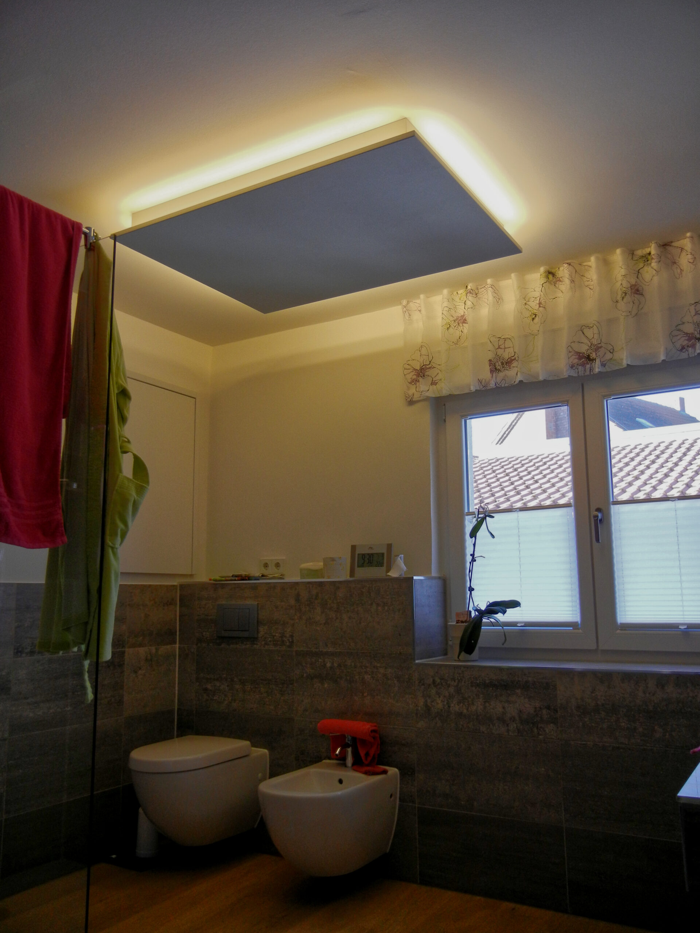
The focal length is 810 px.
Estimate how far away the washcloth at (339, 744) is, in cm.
336.4
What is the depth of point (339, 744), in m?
3.31
